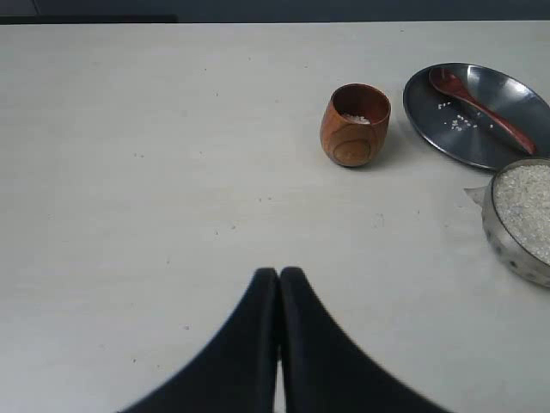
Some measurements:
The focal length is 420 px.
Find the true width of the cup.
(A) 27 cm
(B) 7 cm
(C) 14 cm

B

